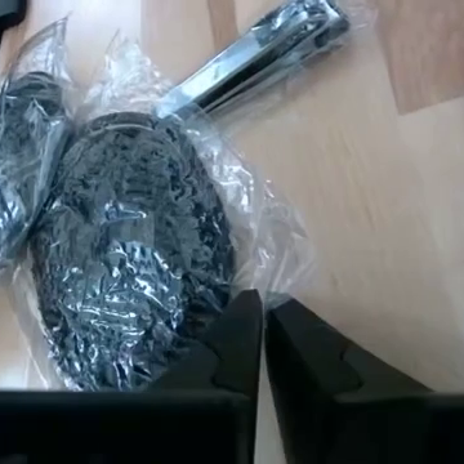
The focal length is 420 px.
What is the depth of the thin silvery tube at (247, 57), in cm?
13.2
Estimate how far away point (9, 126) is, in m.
0.157
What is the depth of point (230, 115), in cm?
12.9
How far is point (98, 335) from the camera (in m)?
0.120
